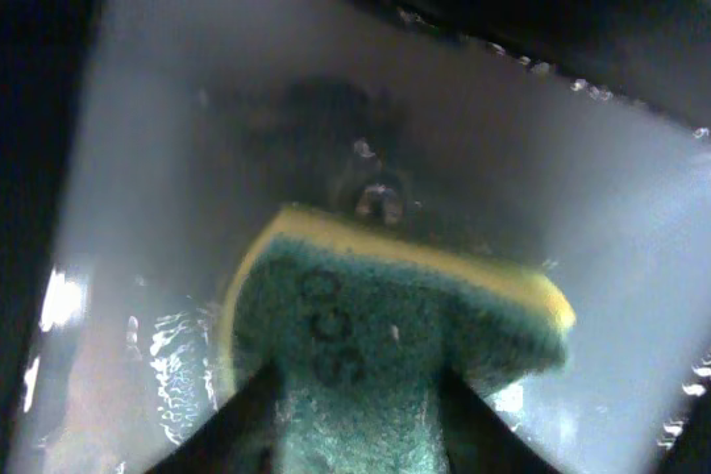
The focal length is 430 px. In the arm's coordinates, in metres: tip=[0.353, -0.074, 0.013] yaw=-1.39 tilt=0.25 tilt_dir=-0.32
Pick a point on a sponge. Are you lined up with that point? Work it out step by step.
Sponge: at (381, 331)
Spot straight below the gripper: (356, 389)
Error right in the image ≈ 0.003 m
Error up in the image ≈ 0.020 m
Image right, in the arm's axes = (cos(yaw), sin(yaw)) = (cos(-1.39), sin(-1.39)) = (0.180, -0.984)
Image up, in the arm's axes = (-sin(yaw), cos(yaw)) = (0.984, 0.180)
Move = error right · image right + error up · image up = 0.003 · (0.180, -0.984) + 0.020 · (0.984, 0.180) = (0.020, 0.001) m
Goal = tip + move = (0.353, -0.074) + (0.020, 0.001) = (0.373, -0.073) m
Length of the move = √(0.020² + 0.001²) = 0.02002 m
Lined up (within 0.02 m)? 0.02002 ≥ 0.02, so no
